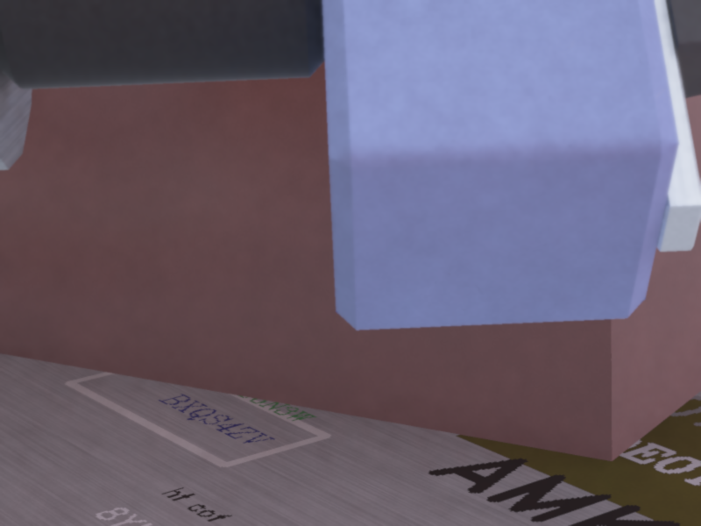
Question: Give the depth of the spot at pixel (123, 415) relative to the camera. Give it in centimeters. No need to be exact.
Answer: 58

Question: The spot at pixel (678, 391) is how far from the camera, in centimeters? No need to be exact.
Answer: 56

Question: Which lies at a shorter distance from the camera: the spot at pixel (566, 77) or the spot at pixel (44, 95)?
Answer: spot at pixel (566, 77)

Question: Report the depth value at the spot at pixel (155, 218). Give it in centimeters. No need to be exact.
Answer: 59

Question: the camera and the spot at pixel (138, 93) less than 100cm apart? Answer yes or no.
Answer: Yes

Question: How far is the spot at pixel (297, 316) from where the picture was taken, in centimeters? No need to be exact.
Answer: 57

